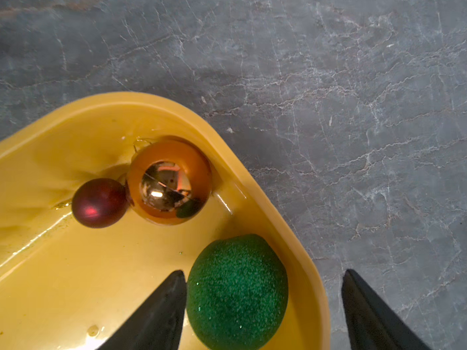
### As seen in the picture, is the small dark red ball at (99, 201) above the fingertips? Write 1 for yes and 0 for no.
1

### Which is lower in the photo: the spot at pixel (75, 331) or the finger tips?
the spot at pixel (75, 331)

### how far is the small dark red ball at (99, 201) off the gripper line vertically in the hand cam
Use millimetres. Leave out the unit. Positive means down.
-11

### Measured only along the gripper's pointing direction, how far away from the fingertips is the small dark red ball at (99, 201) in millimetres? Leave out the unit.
41

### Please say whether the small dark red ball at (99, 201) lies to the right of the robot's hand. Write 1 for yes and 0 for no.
0

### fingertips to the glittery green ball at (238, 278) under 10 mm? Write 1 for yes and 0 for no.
0

